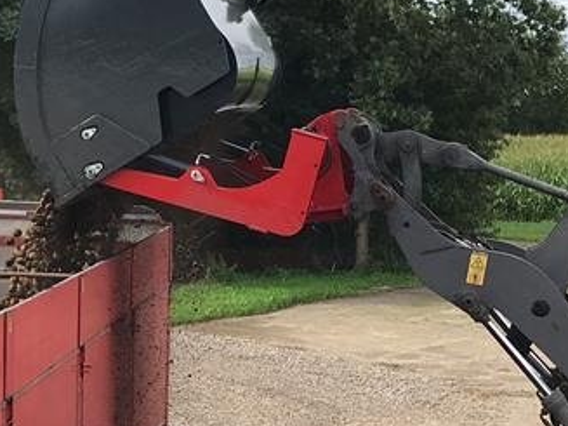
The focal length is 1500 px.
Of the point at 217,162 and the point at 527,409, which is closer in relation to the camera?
the point at 217,162

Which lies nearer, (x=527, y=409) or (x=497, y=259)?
(x=497, y=259)

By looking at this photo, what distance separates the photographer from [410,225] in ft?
28.0

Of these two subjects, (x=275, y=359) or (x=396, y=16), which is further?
(x=396, y=16)

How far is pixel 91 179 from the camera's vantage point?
26.8 feet

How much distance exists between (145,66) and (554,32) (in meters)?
19.7

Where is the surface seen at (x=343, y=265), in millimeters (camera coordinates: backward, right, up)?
(-28424, 1116, -988)

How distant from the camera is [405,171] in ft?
28.9

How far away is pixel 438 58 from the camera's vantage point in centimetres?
2560

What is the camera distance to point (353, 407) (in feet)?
53.9

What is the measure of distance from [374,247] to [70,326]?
835 inches

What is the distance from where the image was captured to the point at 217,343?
65.8ft

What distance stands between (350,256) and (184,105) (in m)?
20.5

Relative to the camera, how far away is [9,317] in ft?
21.4

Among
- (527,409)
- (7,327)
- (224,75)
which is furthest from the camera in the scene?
(527,409)

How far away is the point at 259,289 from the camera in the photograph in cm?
2537

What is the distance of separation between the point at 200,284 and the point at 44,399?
18714 millimetres

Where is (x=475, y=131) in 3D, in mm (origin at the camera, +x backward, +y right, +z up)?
(-26540, 3349, 1424)

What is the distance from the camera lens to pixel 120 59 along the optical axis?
26.4ft

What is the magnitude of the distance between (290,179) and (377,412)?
843 centimetres

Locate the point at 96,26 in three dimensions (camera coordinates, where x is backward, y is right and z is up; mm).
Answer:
(-8077, -999, 986)

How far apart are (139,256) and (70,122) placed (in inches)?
80.4

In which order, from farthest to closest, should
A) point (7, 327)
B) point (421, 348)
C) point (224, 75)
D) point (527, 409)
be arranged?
point (421, 348)
point (527, 409)
point (224, 75)
point (7, 327)
